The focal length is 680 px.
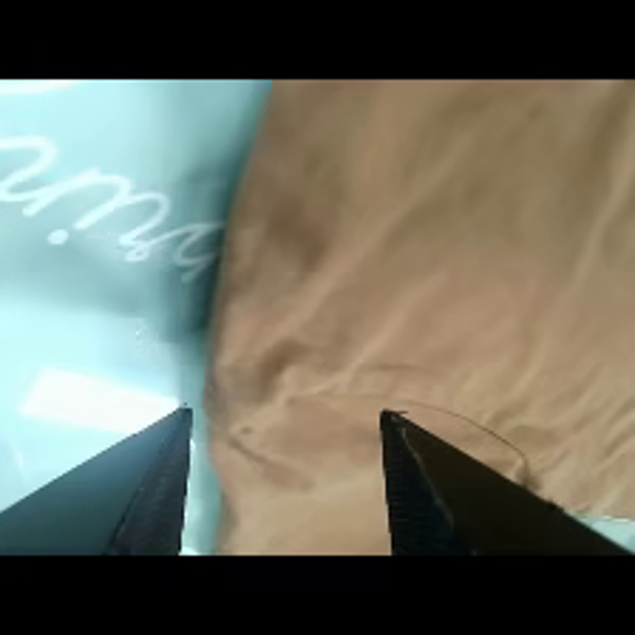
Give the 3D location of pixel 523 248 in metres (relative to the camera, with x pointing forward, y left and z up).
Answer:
(0.247, -0.082, 0.029)

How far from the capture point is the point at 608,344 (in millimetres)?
322

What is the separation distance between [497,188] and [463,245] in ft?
0.07

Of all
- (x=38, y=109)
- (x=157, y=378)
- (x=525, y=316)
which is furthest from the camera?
(x=525, y=316)

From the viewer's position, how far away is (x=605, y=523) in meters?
0.46

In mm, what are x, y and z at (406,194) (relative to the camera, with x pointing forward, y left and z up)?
(203, -33, 40)

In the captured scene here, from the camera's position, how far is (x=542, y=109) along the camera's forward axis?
8.44 inches

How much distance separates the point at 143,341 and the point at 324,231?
5.9 centimetres

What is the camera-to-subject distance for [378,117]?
0.18m

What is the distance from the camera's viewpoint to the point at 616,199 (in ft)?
0.86

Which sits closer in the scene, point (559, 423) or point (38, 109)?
point (38, 109)

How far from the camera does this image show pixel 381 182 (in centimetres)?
19.5

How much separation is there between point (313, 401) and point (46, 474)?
8.7 centimetres

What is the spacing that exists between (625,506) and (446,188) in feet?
1.15

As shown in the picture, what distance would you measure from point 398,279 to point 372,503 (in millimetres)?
114

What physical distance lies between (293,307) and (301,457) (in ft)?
0.22

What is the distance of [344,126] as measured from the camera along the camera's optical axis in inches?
7.01

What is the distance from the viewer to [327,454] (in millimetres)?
253

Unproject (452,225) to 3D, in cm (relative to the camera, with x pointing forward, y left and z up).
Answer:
(22.1, -5.1, 3.4)

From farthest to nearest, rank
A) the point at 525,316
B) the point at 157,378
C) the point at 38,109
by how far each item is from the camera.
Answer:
the point at 525,316 > the point at 157,378 > the point at 38,109

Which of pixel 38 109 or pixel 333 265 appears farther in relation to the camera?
pixel 333 265

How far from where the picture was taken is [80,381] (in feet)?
0.59
